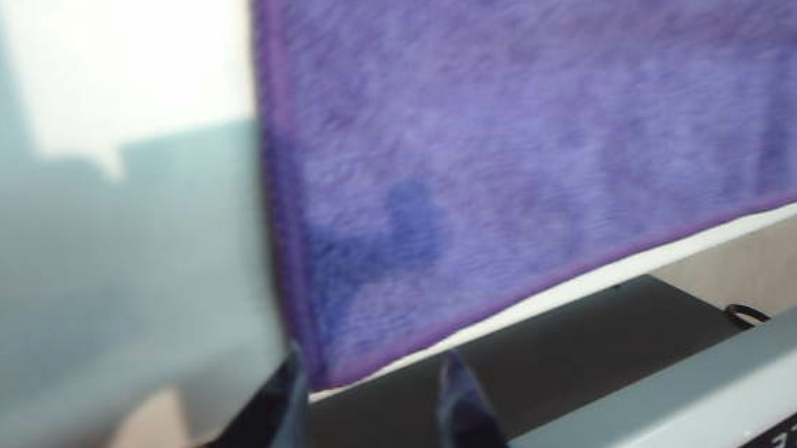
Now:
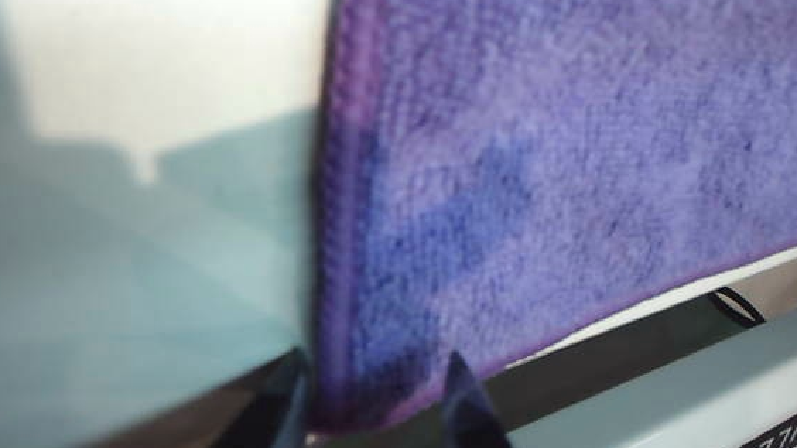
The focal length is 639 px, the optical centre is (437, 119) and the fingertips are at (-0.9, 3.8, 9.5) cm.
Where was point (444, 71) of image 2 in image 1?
[342, 77]
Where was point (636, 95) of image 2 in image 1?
[518, 91]
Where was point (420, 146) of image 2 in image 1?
[336, 138]
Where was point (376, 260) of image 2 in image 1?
[318, 231]
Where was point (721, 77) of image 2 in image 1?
[589, 72]
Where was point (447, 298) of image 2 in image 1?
[387, 263]
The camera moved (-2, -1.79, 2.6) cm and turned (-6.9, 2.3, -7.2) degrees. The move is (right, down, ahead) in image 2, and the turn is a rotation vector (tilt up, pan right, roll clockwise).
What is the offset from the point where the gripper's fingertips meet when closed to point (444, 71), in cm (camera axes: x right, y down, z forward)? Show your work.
In image 1: (342, 77)
Lens distortion: small
Without the rotation = (342, 77) rotated by (6.9, -2.3, 7.2) degrees = (325, -15)
Parallax in x = 325 − 444 = -119 px
Pixels from centre = 325 − 437 = -112 px
Depth = (focal length × move right − pixels from centre × move ahead) / parallax = (639 × (-2) − (-112) × 2.6) / (-119) = (-1278 − (-291.2)) / (-119) = -986.8 / (-119) = 8.3 cm
Right of the camera = (x − centre x) × depth / focal length = (444 − 437) × 8.3 / 639 = 0.1 cm
Down from the camera = (y − centre y) × depth / focal length = (71 − 119) × 8.3 / 639 = -0.6 cm
From the fingertips = (right, down, depth) − fingertips = (0.1, -0.6, 8.3) − (-0.9, 3.8, 9.5) = (1.0, -4.4, -1.2) cm
Would closing now pinch that exact spot? no
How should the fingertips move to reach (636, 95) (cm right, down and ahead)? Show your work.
In image 1: (518, 91)
Lens distortion: small
Without the rotation = (518, 91) rotated by (6.9, -2.3, 7.2) degrees = (501, 23)
Parallax in x = 501 − 636 = -135 px
Pixels from centre = 501 − 437 = 64 px
Depth = (focal length × move right − pixels from centre × move ahead) / parallax = (639 × (-2) − 64 × 2.6) / (-135) = (-1278 − 166.4) / (-135) = -1444.4 / (-135) = 10.7 cm
Right of the camera = (x − centre x) × depth / focal length = (636 − 437) × 10.7 / 639 = 3.3 cm
Down from the camera = (y − centre y) × depth / focal length = (95 − 119) × 10.7 / 639 = -0.4 cm
From the fingertips = (right, down, depth) − fingertips = (3.3, -0.4, 10.7) − (-0.9, 3.8, 9.5) = (4.2, -4.2, 1.2) cm
Would closing now pinch that exact spot? no
